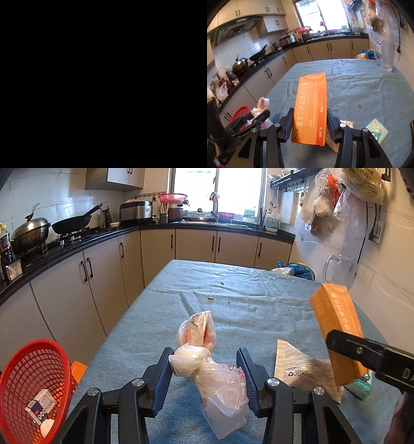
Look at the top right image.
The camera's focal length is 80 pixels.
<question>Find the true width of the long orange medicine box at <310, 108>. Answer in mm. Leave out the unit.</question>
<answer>45</answer>
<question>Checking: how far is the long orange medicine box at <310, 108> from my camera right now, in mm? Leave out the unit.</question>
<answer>103</answer>
